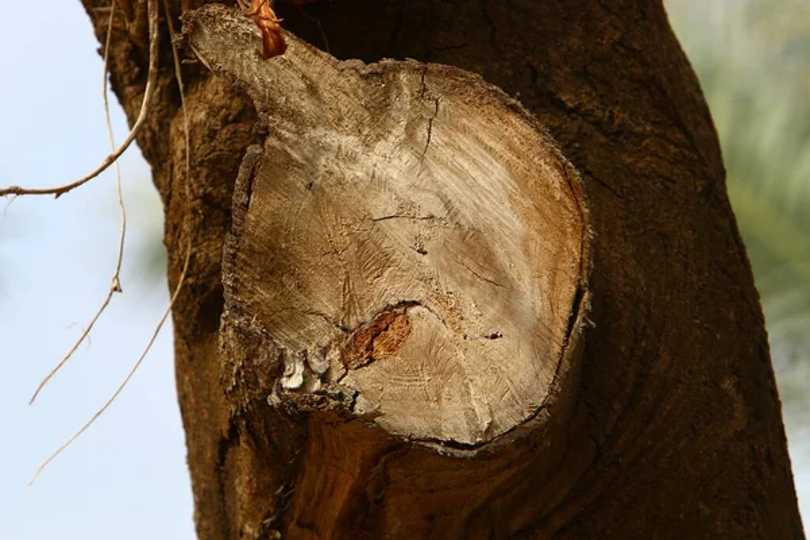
Pick the farther one: the cut surface of trunk at (401,236) or the spot at (532,56). Tell me briefly. Answer: Probably the spot at (532,56).
How far does the spot at (385,181) lie from the point of view of this shot? Tell me briefly. Answer: 70.6 centimeters from the camera.
Does the spot at (497,132) fall at a range of less than 160 centimeters from the camera? (Y/N) Answer: Y
Depth reading at the spot at (170,19)? Tell me briefly. Answer: About 79.9 centimeters.
The spot at (170,19) to the cut surface of trunk at (401,236), how far? Tell me briefly. Answer: It comes to 17.9 centimeters.
